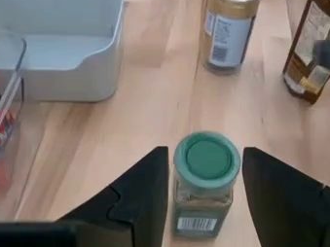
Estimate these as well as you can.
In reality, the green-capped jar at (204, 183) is 3.9cm wide.
